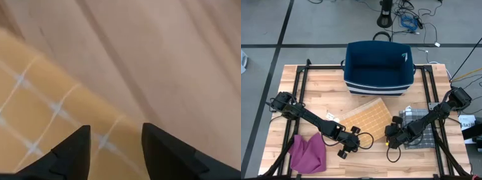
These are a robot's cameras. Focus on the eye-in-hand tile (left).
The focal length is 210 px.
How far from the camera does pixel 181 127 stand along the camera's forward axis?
13.9 centimetres

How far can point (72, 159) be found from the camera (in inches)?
2.59

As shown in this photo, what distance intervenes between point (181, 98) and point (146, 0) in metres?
0.082

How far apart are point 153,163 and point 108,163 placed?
4.5cm

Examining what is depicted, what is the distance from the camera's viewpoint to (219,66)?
0.154 metres

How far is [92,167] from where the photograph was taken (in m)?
0.128

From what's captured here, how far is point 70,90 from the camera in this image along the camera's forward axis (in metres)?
0.141

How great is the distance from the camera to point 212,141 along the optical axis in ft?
0.454

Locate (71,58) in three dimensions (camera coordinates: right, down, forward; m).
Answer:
(-0.036, -0.023, 0.148)

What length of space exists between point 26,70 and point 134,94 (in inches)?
3.09

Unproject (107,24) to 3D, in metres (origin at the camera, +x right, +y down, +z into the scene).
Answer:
(-0.010, -0.050, 0.158)

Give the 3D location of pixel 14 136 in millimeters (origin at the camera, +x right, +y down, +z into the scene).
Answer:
(-72, 32, 131)

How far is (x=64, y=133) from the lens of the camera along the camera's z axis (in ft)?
0.438

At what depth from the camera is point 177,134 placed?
0.138 meters

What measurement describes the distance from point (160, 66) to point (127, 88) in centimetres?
2.9

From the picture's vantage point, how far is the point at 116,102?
0.463 ft

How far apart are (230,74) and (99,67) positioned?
0.304 ft

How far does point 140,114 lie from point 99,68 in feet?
0.142
